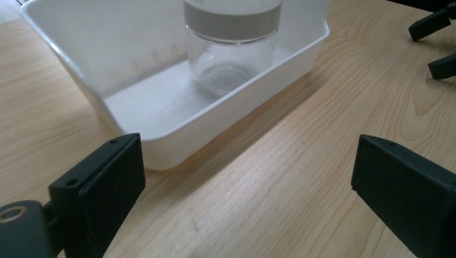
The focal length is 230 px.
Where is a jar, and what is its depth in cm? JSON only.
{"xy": [231, 25], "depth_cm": 16.3}
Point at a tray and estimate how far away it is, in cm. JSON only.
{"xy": [114, 40], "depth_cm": 22.0}
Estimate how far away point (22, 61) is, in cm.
27.8
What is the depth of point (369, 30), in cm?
34.7
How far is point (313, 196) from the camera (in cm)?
16.8
